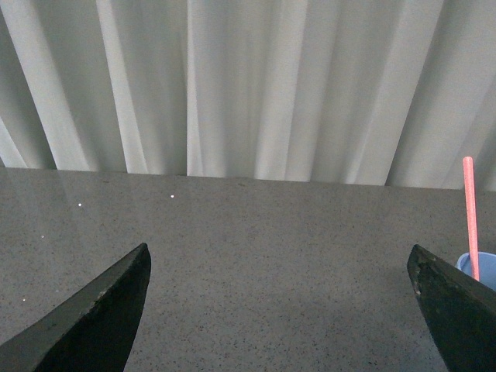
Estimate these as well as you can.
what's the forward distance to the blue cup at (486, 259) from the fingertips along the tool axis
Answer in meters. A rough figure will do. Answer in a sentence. The fingertips would draw even with the blue cup at (486, 259) after a forward move of 0.19 m.
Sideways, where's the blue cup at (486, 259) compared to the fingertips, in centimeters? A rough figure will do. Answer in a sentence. The side offset from the fingertips to the blue cup at (486, 259) works out to 27 cm to the right.
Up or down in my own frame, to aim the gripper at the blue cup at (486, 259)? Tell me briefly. It's down.
